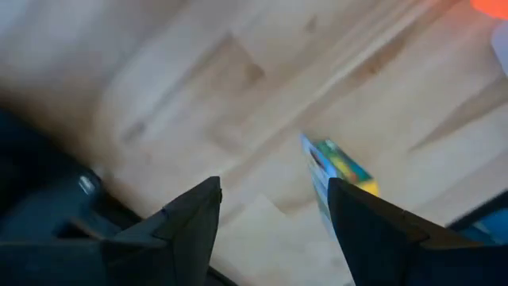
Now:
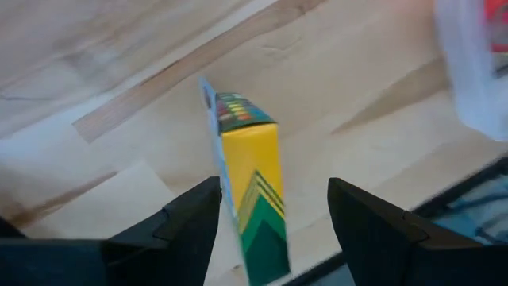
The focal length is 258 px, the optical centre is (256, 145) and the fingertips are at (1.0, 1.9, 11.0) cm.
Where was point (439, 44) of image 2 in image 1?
[500, 66]
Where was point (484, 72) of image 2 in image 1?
out of view
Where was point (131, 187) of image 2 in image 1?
[256, 215]
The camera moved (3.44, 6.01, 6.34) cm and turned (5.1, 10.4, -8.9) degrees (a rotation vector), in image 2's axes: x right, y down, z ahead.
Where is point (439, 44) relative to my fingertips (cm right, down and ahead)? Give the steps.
Same point in image 1: (500, 66)
Lens distortion: small
Without the rotation = (500, 66) rotated by (-5.1, -10.4, 8.9) degrees = (427, 129)
Shift in y = 129 - 44 = 85 px
Pixels from centre = 129 - 145 = -16 px
Depth = (focal length · move down - pixels from centre · move ahead) / shift = (258 · 6.01 - (-16) · 6.34) / 85 = (1550.58 - (-101.44)) / 85 = 1652.02 / 85 = 19.4 cm
Right of the camera ≈ 14.0 cm
Down from the camera ≈ -7.7 cm
Offset = (right, down, depth) - fingertips = (14.0, -7.7, 19.4) - (1.0, 1.9, 11.0) = (13.0, -9.6, 8.4) cm
Between the fingers? no
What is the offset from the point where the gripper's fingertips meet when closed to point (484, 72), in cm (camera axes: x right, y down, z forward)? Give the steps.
Same point in image 1: out of view, so can't triangulate
Depth ≈ 18.4 cm
Right of the camera ≈ 16.5 cm
Down from the camera ≈ -5.3 cm
Offset = (right, down, depth) - fingertips = (16.5, -5.3, 18.4) - (1.0, 1.9, 11.0) = (15.5, -7.2, 7.4) cm
Between the fingers? no
